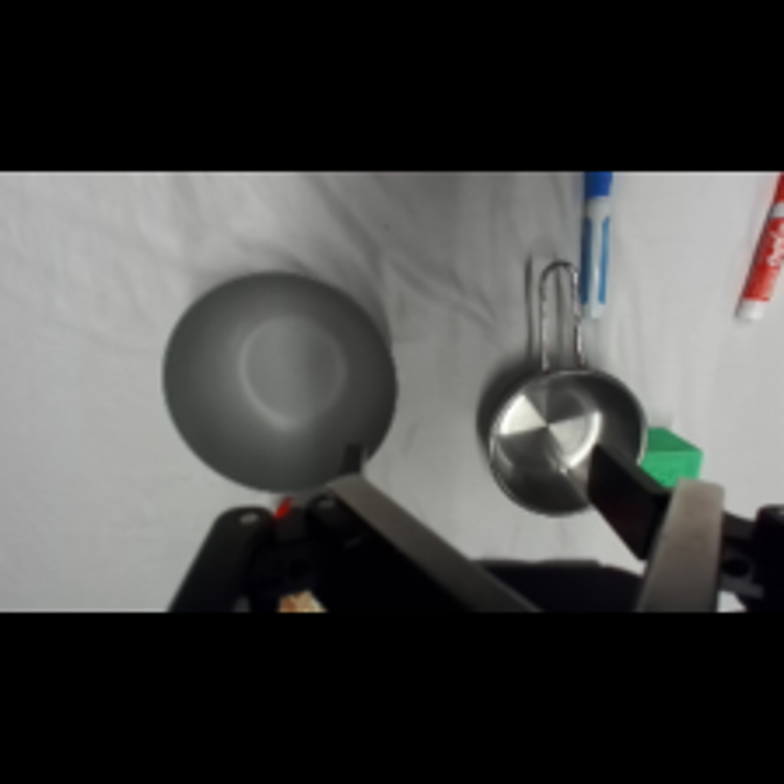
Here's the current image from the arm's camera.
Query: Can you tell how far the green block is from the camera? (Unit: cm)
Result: ~37.0 centimeters
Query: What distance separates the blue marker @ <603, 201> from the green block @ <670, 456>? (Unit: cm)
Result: ~22.4 centimeters
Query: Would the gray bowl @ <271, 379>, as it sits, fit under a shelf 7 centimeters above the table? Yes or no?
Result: yes
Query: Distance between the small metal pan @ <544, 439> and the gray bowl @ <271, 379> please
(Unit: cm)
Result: ~25.7 centimeters
